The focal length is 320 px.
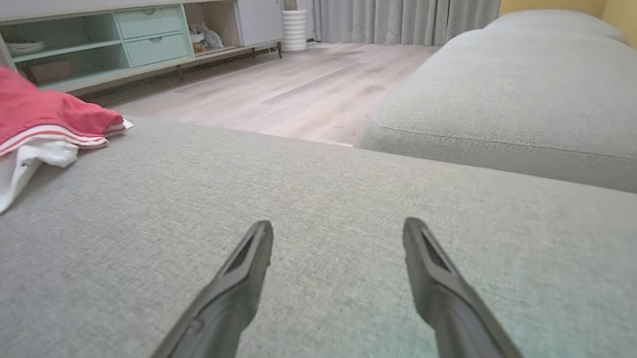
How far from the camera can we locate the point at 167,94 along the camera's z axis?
6.885ft

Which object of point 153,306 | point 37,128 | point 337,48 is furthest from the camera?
point 337,48

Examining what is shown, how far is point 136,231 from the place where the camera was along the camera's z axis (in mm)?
180

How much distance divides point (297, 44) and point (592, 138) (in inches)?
124.31

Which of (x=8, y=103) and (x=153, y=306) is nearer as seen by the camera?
(x=153, y=306)

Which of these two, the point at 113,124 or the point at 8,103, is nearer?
the point at 8,103

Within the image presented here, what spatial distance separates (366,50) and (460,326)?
10.959 feet

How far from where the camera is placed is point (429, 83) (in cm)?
53.3

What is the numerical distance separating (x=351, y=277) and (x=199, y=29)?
2.763 meters

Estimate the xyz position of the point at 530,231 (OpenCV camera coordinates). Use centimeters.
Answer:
(11.0, 2.7, 16.0)

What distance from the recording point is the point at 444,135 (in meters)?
0.412

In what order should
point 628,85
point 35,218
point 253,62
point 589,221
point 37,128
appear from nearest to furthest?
point 589,221 < point 35,218 < point 37,128 < point 628,85 < point 253,62

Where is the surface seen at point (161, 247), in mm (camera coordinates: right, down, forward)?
(-80, 35, 166)

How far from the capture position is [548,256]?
14.2 centimetres

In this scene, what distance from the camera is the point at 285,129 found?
56.15 inches

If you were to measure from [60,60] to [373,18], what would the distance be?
2775mm

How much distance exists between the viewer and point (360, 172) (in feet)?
0.775

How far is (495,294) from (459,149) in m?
0.308

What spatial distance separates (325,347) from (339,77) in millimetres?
2258

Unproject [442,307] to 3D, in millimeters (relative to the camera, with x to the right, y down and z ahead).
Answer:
(29, 30, 73)

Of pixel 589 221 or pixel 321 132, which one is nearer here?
pixel 589 221

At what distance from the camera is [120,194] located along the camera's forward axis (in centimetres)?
22.1

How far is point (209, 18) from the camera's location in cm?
263.0
